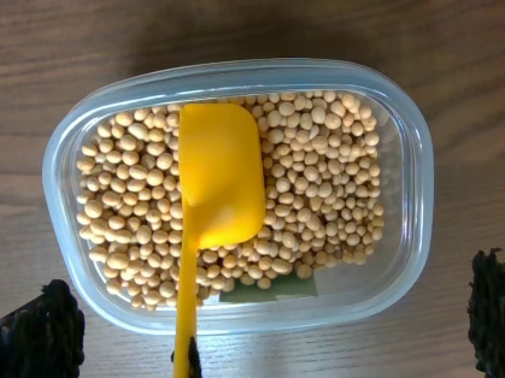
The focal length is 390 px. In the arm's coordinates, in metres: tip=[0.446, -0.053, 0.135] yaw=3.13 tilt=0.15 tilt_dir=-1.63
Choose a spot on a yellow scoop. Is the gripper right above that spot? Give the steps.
Yellow scoop: pixel (221, 163)
Where the gripper would land: (260, 203)
Gap right in the picture: about -0.016 m
Gap up in the picture: about 0.019 m
Picture right, in the arm's axes = (cos(yaw), sin(yaw)) = (cos(3.13), sin(3.13)) = (-1.000, 0.012)
Picture up, in the arm's axes = (-sin(yaw), cos(yaw)) = (-0.012, -1.000)
Move = gap right * picture right + gap up * picture up = -0.016 * (-1.000, 0.012) + 0.019 * (-0.012, -1.000) = (0.016, -0.019) m
Target = tip + move = (0.446, -0.053) + (0.016, -0.019) = (0.462, -0.072) m
Length of the move = sqrt(0.016^2 + (-0.019)^2) = 0.025 m
Lined up (within 0.02 m)? 0.025 >= 0.02, so no
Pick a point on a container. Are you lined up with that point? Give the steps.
Container: pixel (357, 289)
Where the gripper would land: (260, 203)
Gap right in the picture: about 0.046 m
Gap up in the picture: about -0.045 m
Picture right, in the arm's axes = (cos(yaw), sin(yaw)) = (cos(3.13), sin(3.13)) = (-1.000, 0.012)
Picture up, in the arm's axes = (-sin(yaw), cos(yaw)) = (-0.012, -1.000)
Move = gap right * picture right + gap up * picture up = 0.046 * (-1.000, 0.012) + (-0.045) * (-0.012, -1.000) = (-0.045, 0.046) m
Target = tip + move = (0.446, -0.053) + (-0.045, 0.046) = (0.401, -0.007) m
Length of the move = sqrt((-0.045)^2 + 0.046^2) = 0.064 m
Lined up (within 0.02 m)? 0.064 >= 0.02, so no
